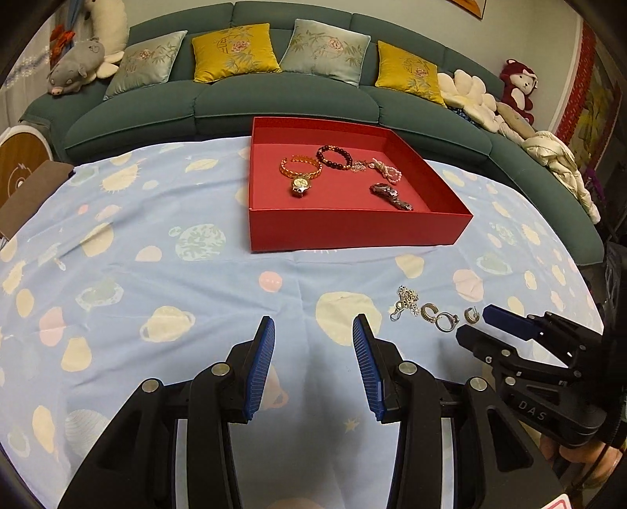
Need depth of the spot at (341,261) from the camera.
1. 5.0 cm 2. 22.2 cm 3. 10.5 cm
2
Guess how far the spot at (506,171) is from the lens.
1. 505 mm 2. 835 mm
2
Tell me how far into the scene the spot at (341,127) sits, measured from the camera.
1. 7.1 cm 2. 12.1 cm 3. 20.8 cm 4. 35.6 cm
4
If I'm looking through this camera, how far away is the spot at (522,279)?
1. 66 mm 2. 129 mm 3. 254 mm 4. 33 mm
3
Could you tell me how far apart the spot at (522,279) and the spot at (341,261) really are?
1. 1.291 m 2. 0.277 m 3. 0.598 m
2
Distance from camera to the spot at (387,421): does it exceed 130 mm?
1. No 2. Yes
1
